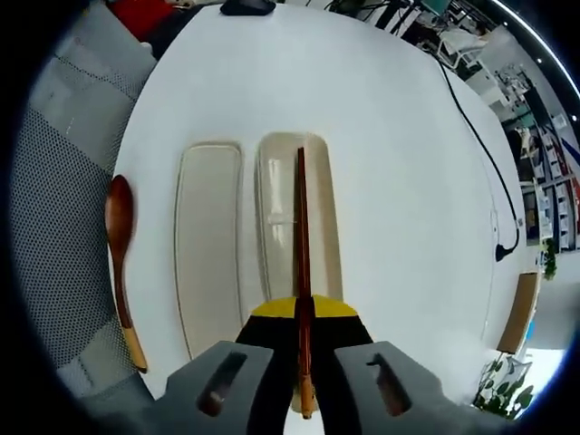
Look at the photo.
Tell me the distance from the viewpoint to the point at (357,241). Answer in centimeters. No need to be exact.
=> Roughly 16 cm.
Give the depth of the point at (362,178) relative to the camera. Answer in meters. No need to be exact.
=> Estimated at 0.17 m.
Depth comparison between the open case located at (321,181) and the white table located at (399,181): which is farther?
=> The white table, I'd say.
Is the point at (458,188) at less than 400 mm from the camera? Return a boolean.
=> True
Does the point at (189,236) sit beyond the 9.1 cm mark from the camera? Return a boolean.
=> True
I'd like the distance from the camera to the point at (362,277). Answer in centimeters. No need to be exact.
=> Somewhere near 15 cm.
